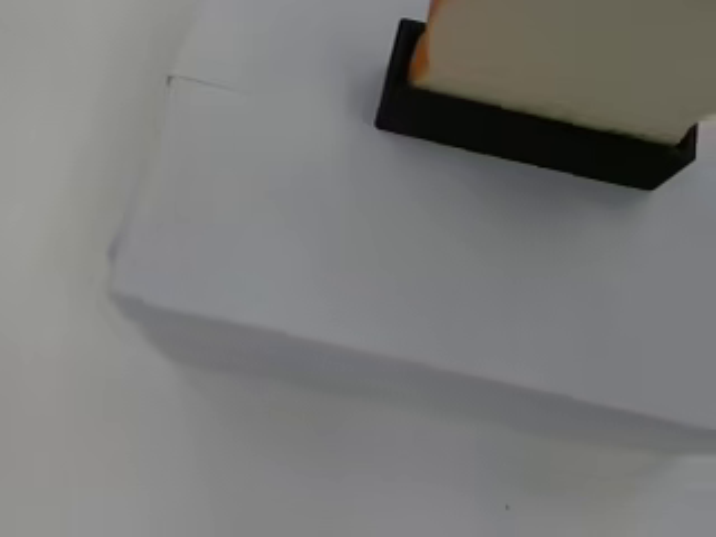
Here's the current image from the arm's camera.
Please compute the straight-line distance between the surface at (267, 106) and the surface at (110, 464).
about 0.186 m
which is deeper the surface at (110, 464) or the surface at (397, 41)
the surface at (110, 464)
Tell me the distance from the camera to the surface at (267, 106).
about 0.276 m
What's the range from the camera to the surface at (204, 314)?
about 0.249 m
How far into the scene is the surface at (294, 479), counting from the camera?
about 0.334 m
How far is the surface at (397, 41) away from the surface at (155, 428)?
about 0.214 m
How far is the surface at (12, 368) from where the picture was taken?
about 0.333 m
